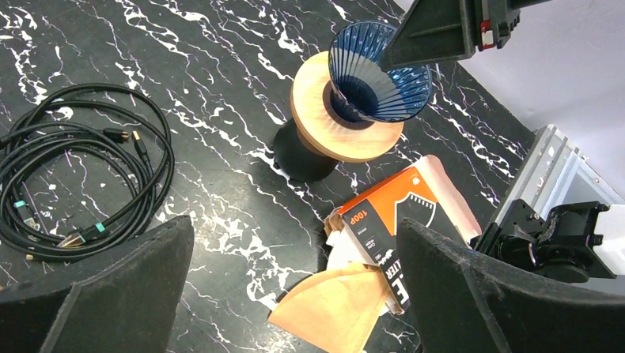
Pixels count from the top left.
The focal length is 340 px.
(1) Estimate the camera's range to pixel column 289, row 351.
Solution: Seen from the camera, pixel column 289, row 351 lies at a depth of 38.5 centimeters.
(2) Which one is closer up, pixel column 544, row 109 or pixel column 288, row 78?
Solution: Measured from the camera, the closer of pixel column 544, row 109 and pixel column 288, row 78 is pixel column 288, row 78.
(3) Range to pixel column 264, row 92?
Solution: The depth at pixel column 264, row 92 is 47.9 centimeters.
